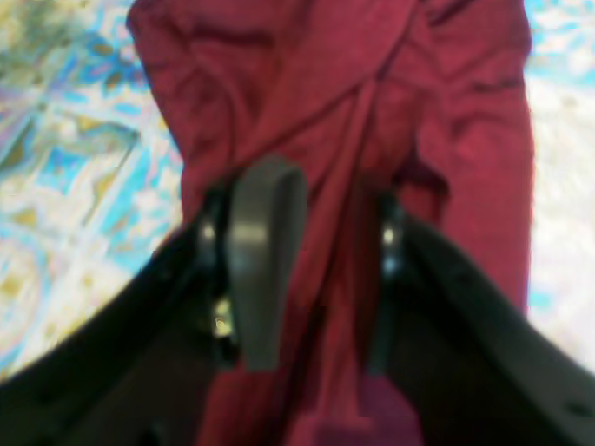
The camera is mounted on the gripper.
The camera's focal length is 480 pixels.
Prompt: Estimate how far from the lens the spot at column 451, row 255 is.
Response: 8.4 centimeters

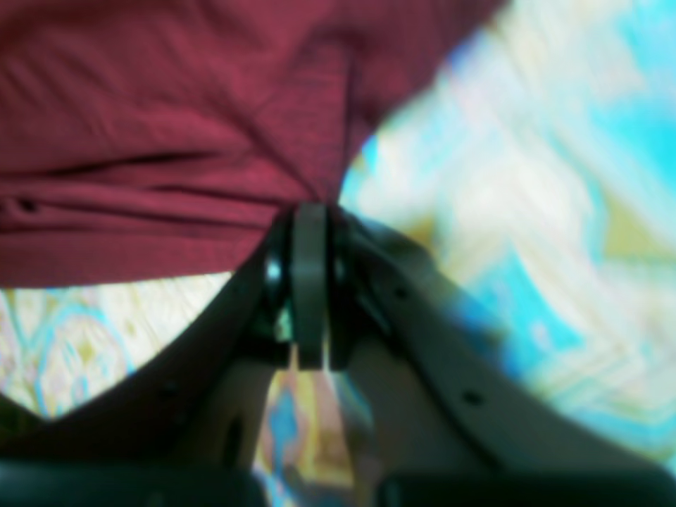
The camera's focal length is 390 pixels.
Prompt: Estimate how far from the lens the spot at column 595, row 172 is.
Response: 9.2 centimeters

